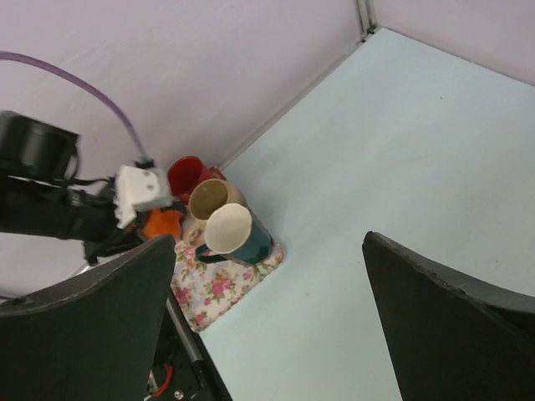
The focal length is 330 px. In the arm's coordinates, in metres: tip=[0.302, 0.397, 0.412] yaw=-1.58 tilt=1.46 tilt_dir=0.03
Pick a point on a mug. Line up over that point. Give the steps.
Mug: pixel (235, 234)
Going straight down, the gripper lands at: (378, 350)
Offset right in the picture: about -0.179 m
Offset up in the picture: about 0.166 m
Picture right, in the arm's axes = (cos(yaw), sin(yaw)) = (cos(-1.58), sin(-1.58)) = (-0.009, -1.000)
Picture up, in the arm's axes = (-sin(yaw), cos(yaw)) = (1.000, -0.009)
Move = offset right * picture right + offset up * picture up = -0.179 * (-0.009, -1.000) + 0.166 * (1.000, -0.009) = (0.168, 0.178) m
Goal = tip + move = (0.302, 0.397) + (0.168, 0.178) = (0.470, 0.575) m
Length of the move = sqrt(0.168^2 + 0.178^2) = 0.245 m
Lined up to begin with (within 0.02 m)? 0.245 >= 0.02, so no
